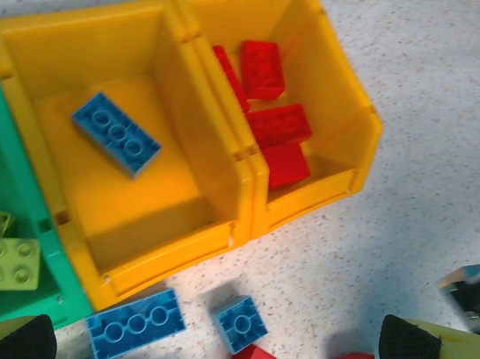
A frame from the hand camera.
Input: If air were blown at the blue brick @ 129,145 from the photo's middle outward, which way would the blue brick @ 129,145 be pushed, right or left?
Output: left
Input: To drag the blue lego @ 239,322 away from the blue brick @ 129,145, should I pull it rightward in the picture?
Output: yes
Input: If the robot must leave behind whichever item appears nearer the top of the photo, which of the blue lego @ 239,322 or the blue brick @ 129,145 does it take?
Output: the blue lego
